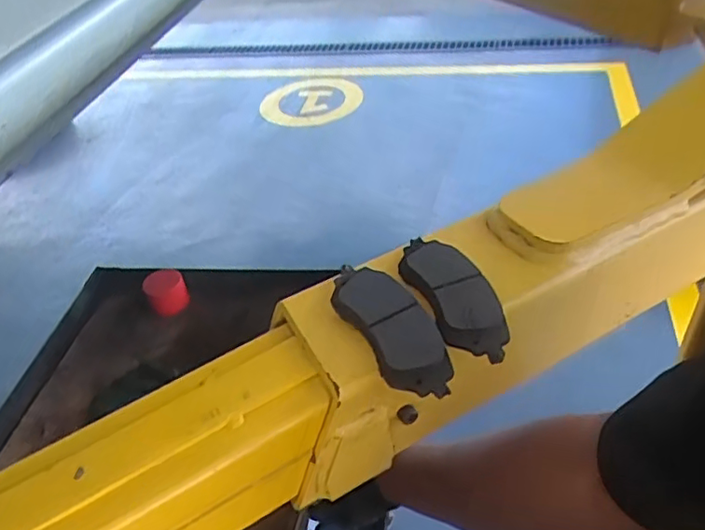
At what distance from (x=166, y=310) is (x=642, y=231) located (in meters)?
0.74

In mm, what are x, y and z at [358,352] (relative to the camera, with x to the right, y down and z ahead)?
(4, 55, 369)

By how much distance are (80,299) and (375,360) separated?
72.7cm

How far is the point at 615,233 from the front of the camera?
1.365 feet

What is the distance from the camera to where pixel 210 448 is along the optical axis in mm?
348

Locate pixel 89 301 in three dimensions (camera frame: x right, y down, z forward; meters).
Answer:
(-0.421, 0.059, 0.931)

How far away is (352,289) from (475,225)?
0.401 ft

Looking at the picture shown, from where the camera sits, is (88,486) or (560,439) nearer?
(88,486)

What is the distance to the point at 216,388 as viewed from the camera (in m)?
0.38

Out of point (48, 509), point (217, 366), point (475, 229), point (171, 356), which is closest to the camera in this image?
point (48, 509)

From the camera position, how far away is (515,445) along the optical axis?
1.487 feet

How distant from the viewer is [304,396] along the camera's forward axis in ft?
1.20

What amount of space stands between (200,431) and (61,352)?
0.63 metres

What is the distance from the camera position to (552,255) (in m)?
0.41

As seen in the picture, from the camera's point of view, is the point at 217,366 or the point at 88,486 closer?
the point at 88,486

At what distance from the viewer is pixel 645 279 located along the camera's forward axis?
1.509ft

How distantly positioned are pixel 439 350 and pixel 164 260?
2.45 metres

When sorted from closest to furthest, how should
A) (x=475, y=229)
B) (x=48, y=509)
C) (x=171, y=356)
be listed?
1. (x=48, y=509)
2. (x=475, y=229)
3. (x=171, y=356)

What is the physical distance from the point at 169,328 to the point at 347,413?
654 millimetres

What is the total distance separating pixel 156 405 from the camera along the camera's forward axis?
37.2 centimetres

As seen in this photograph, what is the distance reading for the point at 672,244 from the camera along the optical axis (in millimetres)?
451

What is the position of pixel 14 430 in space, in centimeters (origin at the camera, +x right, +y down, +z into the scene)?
(-46.3, 22.7, 79.9)
